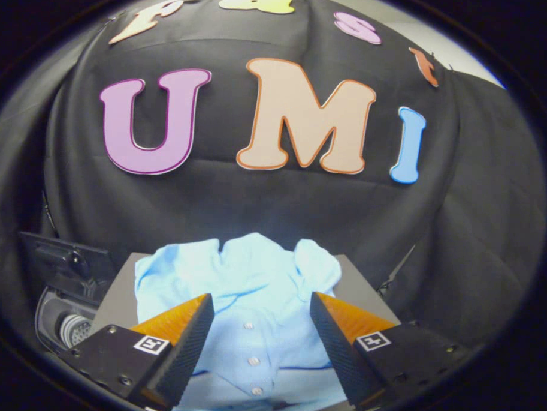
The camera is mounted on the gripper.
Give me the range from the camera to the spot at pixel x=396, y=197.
56.8cm

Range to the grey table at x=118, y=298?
17.8cm

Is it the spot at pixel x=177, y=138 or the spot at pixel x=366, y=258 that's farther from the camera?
the spot at pixel x=366, y=258

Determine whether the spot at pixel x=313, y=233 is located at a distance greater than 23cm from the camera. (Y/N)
Y

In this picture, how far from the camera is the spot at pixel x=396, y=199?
57.2cm

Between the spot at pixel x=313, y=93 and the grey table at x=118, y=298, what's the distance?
56.9cm

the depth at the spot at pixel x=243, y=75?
32.9cm

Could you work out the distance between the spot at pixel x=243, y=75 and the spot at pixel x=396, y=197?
60.1cm

